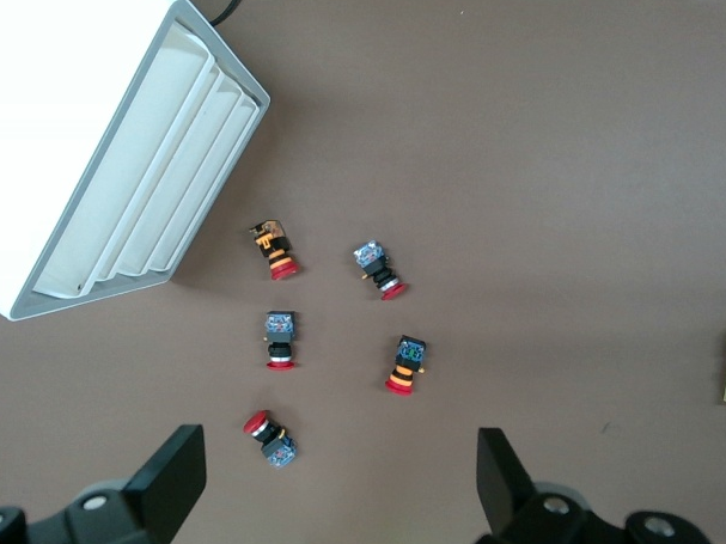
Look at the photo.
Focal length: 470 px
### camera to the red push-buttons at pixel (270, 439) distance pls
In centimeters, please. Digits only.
64.4

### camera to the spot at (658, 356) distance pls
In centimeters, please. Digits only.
63.4

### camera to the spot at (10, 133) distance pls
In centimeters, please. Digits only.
34.7

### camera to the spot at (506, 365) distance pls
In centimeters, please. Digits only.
64.1

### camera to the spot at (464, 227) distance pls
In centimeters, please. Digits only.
62.5

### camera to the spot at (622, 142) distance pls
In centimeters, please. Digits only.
60.9

